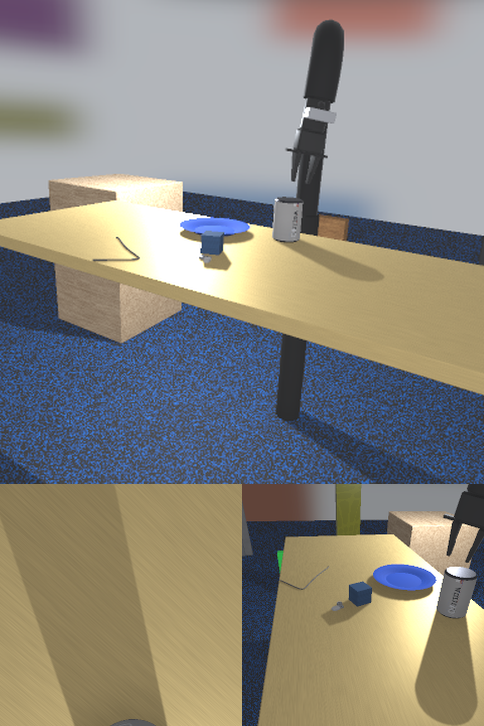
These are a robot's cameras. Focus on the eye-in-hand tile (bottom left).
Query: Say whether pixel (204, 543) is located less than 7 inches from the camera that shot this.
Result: No.
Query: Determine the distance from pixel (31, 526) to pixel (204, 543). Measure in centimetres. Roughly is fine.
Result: Approximately 15 centimetres.
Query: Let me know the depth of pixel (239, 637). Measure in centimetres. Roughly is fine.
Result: Approximately 30 centimetres.
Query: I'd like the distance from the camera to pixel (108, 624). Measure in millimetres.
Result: Approximately 305 millimetres.
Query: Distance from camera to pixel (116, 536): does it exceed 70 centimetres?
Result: No.
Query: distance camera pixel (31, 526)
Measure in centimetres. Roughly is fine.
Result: Approximately 31 centimetres.
